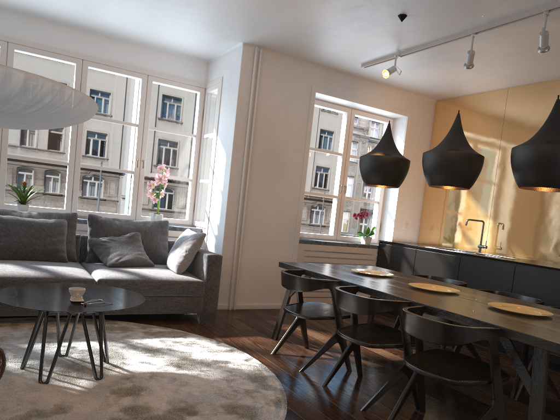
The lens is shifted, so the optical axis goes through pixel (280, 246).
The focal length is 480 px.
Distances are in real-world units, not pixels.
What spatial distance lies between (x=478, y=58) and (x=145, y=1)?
3.13 meters

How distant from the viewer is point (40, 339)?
349cm

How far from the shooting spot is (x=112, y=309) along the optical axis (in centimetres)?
271

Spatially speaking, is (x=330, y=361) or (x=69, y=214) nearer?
(x=330, y=361)

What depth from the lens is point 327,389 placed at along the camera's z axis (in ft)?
10.4

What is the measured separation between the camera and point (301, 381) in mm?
3250

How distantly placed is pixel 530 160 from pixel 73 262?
3902mm

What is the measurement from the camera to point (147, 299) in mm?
4200

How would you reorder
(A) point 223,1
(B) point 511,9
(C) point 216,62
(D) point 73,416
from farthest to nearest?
(C) point 216,62, (A) point 223,1, (B) point 511,9, (D) point 73,416

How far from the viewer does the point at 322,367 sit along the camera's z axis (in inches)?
141

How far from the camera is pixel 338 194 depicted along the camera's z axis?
6.08 meters

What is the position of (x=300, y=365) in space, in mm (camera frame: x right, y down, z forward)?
(152, 884, 3585)

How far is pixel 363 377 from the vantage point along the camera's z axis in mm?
3468

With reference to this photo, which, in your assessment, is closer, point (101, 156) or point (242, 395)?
point (242, 395)

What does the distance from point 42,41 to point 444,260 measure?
4760mm

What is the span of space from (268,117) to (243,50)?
0.72m

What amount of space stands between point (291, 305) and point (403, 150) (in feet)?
10.9

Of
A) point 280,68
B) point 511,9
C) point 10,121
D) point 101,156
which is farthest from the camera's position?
point 101,156

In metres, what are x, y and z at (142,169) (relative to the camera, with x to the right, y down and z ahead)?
(-1.58, -0.88, 5.54)

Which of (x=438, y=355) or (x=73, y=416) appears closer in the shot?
(x=73, y=416)

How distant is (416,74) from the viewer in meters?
5.37

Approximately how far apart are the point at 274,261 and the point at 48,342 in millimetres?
2612

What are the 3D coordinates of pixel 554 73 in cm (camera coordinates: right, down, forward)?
(276, -174, 486)
